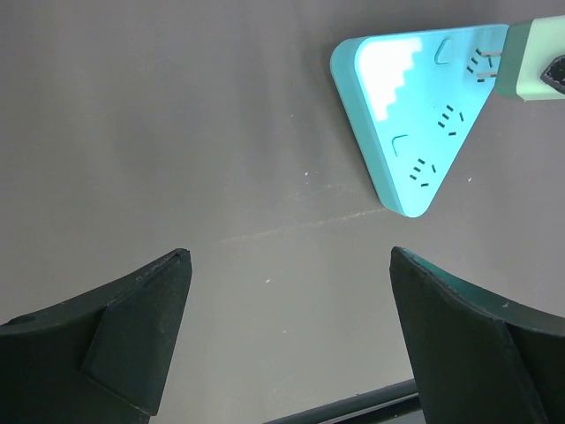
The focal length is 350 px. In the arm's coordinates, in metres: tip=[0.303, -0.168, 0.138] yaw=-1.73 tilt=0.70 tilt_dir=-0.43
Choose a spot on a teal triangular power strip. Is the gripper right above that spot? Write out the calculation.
Teal triangular power strip: at (415, 90)
Going straight down, the gripper lands at: (255, 205)
Offset right in the picture ≈ 0.100 m
Offset up in the picture ≈ 0.081 m
Picture right, in the arm's axes = (cos(yaw), sin(yaw)) = (cos(-1.73), sin(-1.73)) = (-0.159, -0.987)
Picture up, in the arm's axes = (-sin(yaw), cos(yaw)) = (0.987, -0.159)
Move = offset right × picture right + offset up × picture up = 0.100 × (-0.159, -0.987) + 0.081 × (0.987, -0.159) = (0.064, -0.112) m
Target = tip + move = (0.303, -0.168) + (0.064, -0.112) = (0.367, -0.280) m
Distance to move = √(0.064² + (-0.112)²) = 0.129 m
Lined up (within 0.02 m)? 0.129 ≥ 0.02, so no
